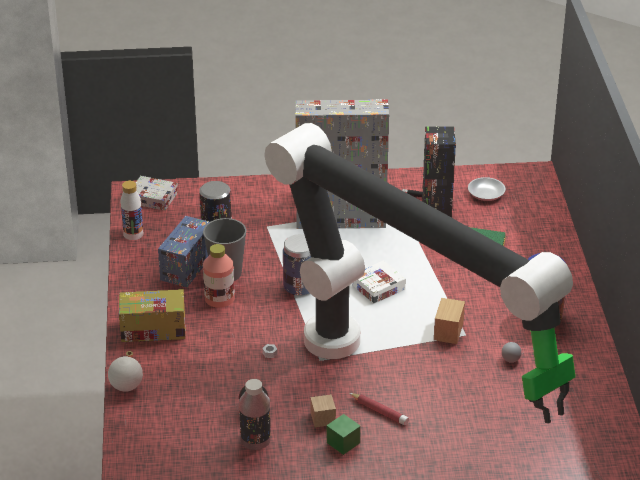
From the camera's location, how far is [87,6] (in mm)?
6200

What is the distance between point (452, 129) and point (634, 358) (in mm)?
701

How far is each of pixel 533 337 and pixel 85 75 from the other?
2.318m

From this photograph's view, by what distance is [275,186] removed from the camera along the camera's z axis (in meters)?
3.759

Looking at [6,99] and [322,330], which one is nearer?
[322,330]

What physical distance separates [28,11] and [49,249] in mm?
797

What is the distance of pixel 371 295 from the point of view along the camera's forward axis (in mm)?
3415

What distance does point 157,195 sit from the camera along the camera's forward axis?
3.682 m

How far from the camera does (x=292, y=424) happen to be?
313.6cm

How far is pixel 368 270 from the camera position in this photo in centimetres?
346.2

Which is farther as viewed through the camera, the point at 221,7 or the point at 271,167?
the point at 221,7

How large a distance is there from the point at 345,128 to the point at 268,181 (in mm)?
360

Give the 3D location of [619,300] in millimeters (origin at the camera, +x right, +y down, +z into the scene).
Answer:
(586, 118, 3262)

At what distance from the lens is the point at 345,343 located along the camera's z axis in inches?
128.64

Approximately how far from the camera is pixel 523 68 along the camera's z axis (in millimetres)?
5841

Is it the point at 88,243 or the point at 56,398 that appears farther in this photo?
the point at 88,243

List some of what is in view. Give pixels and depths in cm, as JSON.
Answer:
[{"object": "jar", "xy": [292, 263], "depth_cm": 338.9}, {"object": "bowl", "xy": [486, 188], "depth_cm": 374.4}]

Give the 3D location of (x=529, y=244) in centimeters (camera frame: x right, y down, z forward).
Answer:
(45.1, 1.0, 358.4)
